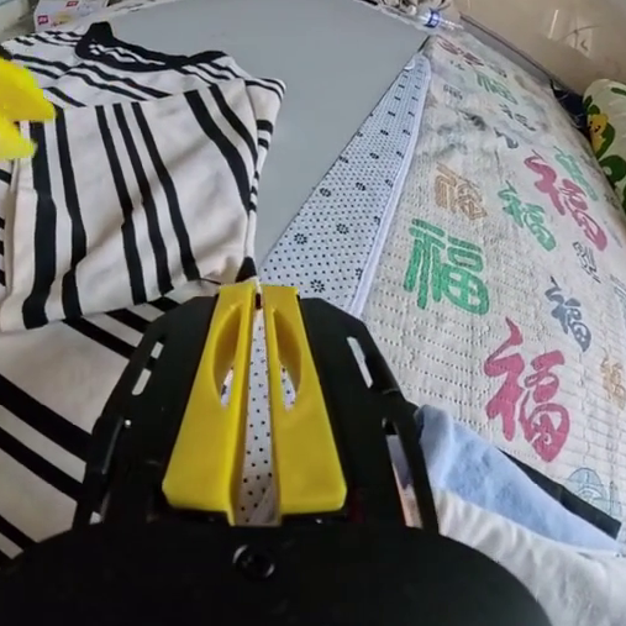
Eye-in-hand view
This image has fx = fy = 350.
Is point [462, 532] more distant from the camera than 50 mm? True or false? True.
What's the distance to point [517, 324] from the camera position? 305 mm.
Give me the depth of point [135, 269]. 189 mm.
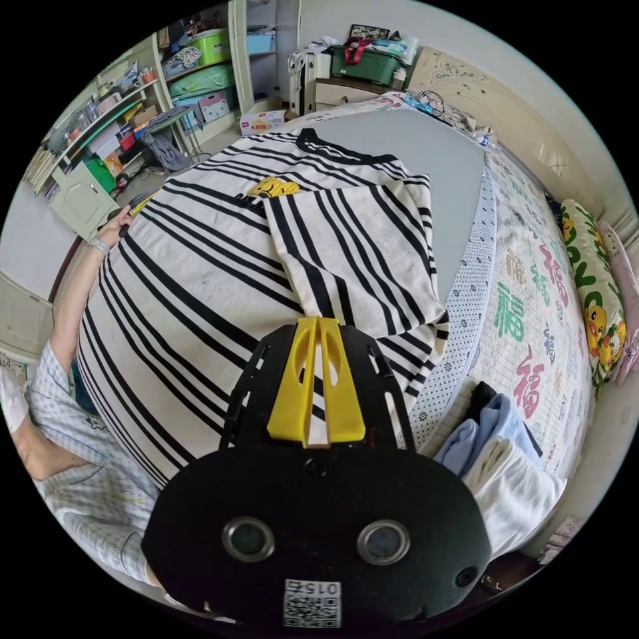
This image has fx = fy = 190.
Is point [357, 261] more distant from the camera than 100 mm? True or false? True.
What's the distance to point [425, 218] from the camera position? 222 mm.
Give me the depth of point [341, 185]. 240 mm.
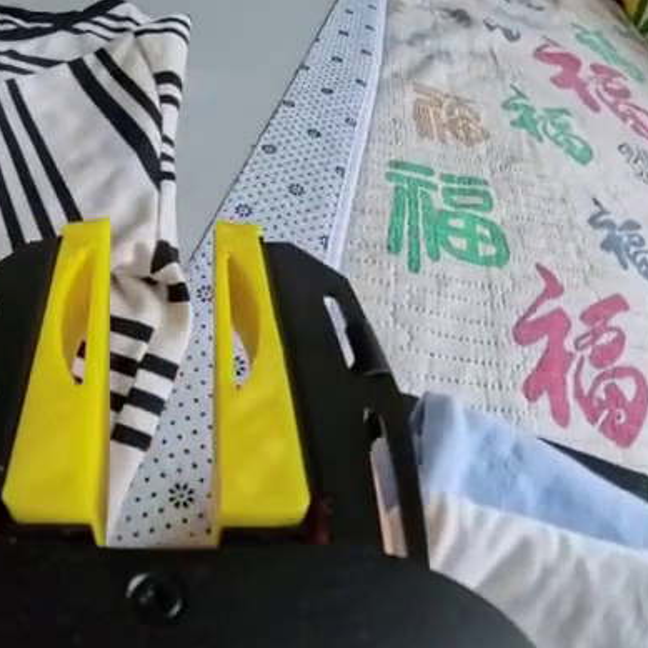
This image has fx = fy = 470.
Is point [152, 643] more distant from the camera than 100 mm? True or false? False.
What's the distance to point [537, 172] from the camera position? 381 mm.
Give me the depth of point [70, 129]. 259 mm.
